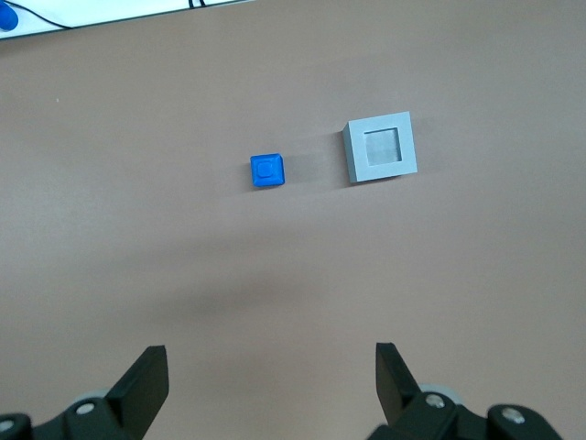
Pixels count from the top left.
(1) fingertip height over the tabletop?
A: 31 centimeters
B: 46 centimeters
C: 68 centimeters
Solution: B
